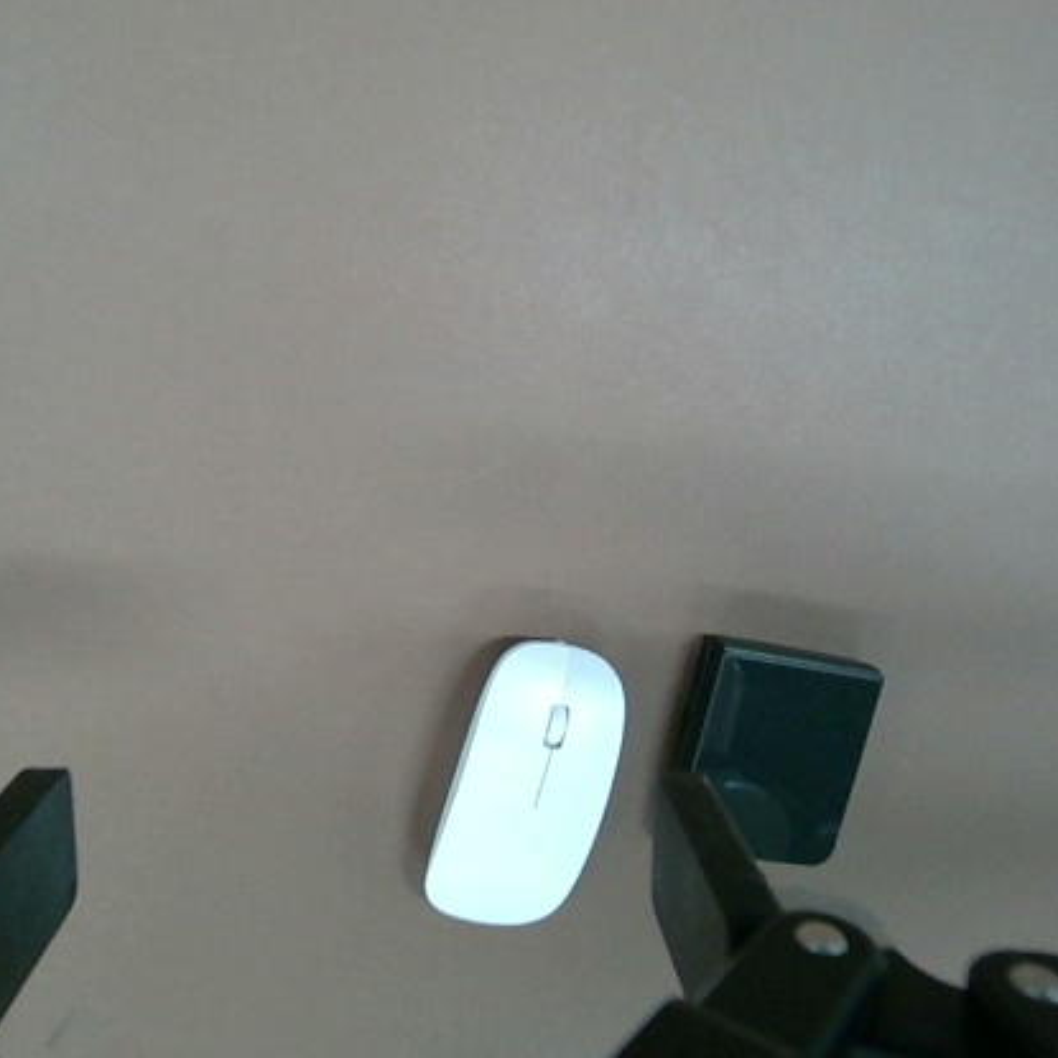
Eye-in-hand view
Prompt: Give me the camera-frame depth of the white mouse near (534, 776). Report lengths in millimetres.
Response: 348 mm

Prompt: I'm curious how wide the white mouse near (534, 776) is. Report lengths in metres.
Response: 0.055 m

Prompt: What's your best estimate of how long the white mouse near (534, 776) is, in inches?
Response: 4.2 in

